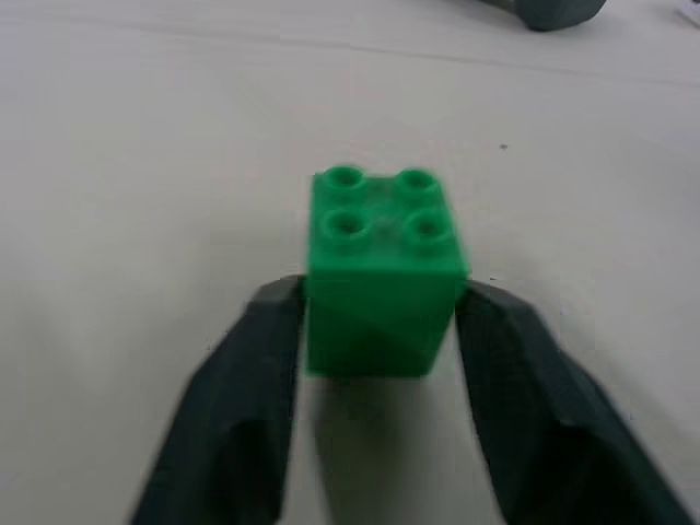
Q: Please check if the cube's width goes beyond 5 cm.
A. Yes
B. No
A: B. No
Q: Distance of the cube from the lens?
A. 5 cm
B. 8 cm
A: B. 8 cm
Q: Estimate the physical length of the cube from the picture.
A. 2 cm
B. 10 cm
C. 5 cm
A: C. 5 cm
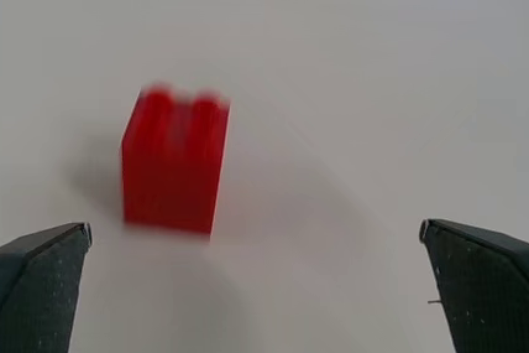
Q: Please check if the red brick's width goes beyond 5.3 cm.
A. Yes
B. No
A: B. No
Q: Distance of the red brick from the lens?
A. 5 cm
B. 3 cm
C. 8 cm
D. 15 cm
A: D. 15 cm
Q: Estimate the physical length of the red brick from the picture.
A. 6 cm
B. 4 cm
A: B. 4 cm
